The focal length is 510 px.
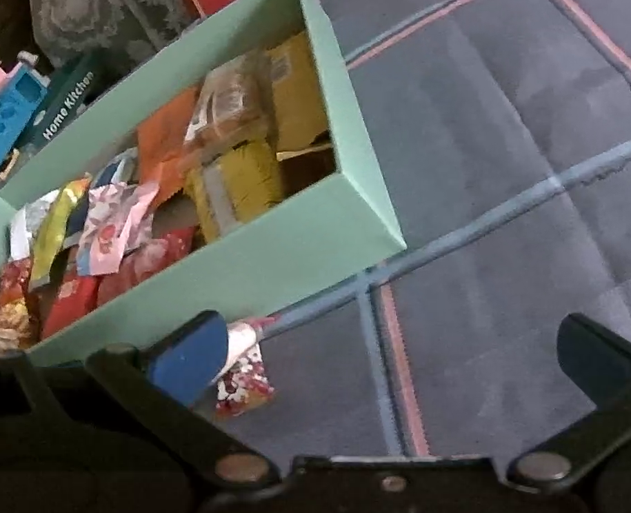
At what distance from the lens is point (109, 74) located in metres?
1.06

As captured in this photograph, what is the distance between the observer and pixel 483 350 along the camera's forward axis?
18.2cm

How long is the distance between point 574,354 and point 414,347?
0.09m

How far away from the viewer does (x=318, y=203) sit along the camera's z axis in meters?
0.20

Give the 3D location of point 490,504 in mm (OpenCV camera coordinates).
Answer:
(19, 29, 51)

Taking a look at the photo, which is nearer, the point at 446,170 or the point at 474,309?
the point at 474,309

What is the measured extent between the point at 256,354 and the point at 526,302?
0.12m

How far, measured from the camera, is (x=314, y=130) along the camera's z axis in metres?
0.29

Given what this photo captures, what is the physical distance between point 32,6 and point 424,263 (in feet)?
4.30

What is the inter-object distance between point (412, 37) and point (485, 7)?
0.167ft

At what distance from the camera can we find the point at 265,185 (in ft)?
0.88

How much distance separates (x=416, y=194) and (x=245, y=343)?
104mm

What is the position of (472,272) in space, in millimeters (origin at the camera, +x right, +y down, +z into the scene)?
(63, 7, 200)

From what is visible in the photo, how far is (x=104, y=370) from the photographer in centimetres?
8.3

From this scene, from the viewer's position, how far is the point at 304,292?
0.24m

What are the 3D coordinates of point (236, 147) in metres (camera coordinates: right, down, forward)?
(-0.046, -0.062, 0.291)

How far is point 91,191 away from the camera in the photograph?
0.37 meters

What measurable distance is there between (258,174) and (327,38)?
0.10m

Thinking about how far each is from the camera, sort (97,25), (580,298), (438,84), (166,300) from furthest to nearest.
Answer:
(97,25) > (438,84) > (166,300) > (580,298)

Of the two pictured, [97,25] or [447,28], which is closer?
[447,28]

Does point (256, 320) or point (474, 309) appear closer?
point (474, 309)

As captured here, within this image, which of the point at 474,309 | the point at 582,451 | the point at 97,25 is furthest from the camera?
the point at 97,25

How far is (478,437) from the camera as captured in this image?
16.6 centimetres
